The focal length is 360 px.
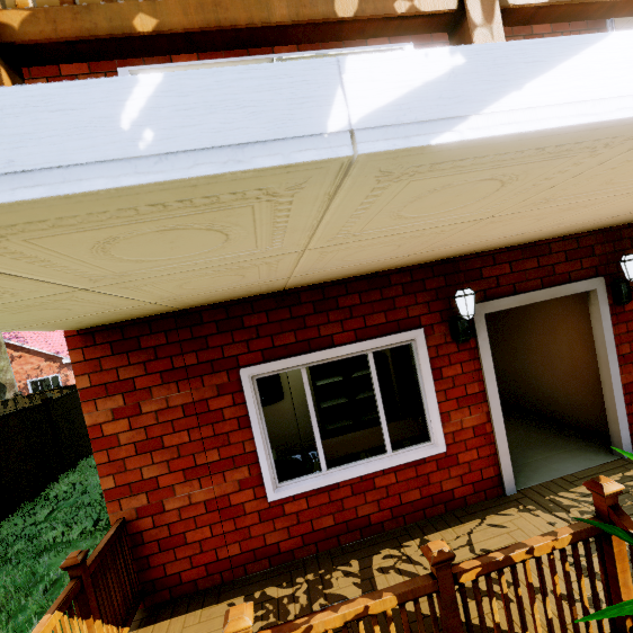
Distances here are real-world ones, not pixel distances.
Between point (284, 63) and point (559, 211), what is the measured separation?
211cm

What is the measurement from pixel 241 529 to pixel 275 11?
13.3ft

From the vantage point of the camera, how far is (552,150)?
102 centimetres

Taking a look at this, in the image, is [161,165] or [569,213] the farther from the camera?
[569,213]

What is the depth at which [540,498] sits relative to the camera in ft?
12.6

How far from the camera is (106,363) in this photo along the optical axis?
3.49 metres

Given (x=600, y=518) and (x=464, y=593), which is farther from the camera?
(x=600, y=518)

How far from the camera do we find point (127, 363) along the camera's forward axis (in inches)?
138

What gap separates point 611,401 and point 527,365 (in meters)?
1.72

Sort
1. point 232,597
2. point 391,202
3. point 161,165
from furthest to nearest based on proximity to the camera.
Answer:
point 232,597 > point 391,202 > point 161,165

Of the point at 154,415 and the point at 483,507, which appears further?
the point at 483,507

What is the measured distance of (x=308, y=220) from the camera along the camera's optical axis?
4.04ft

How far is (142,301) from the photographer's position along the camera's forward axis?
2408mm

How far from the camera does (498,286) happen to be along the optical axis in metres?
4.09

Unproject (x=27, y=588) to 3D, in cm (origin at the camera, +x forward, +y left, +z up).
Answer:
(554, 450, -425)

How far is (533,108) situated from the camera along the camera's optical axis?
0.85 metres

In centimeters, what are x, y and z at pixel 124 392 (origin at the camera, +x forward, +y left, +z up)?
(350, 185, -74)

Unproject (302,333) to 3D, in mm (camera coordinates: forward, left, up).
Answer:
(3762, 144, -191)

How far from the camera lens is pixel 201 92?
74cm

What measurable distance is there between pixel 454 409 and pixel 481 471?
2.63ft

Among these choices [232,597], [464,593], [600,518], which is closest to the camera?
[464,593]

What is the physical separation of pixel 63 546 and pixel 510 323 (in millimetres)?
9103

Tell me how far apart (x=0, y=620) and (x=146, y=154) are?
7.16m
